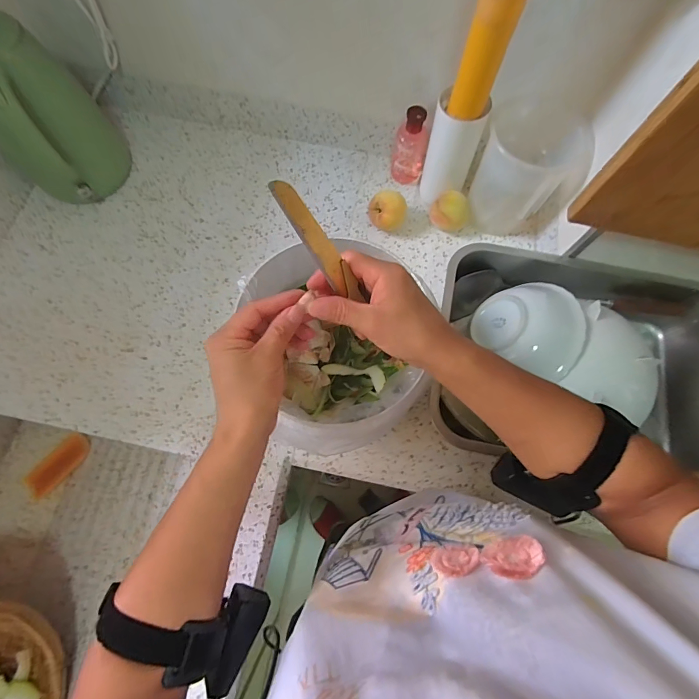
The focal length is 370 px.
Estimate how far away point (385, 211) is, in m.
0.598
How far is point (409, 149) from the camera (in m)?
0.608
